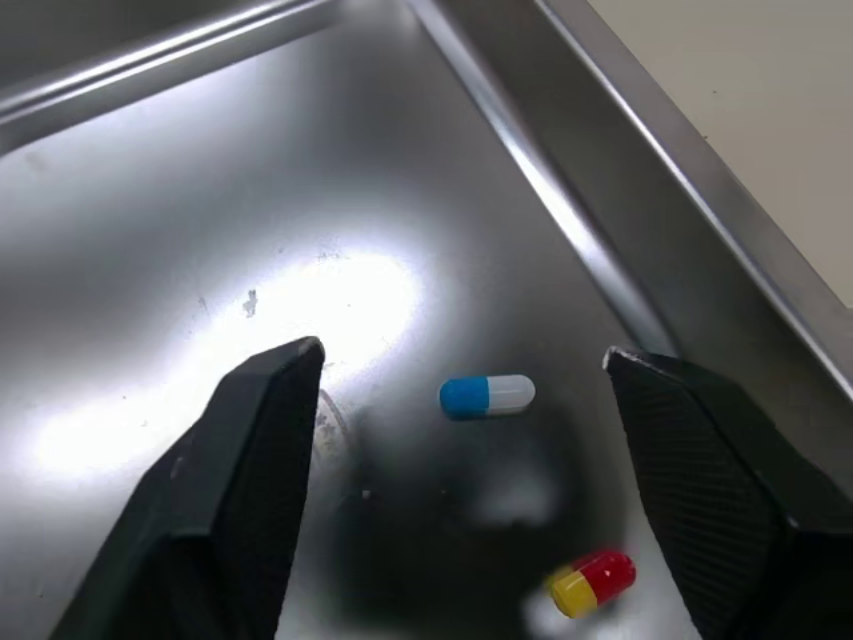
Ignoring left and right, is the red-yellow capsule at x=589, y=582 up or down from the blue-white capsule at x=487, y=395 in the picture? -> down
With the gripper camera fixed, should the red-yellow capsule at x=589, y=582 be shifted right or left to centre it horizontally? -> left
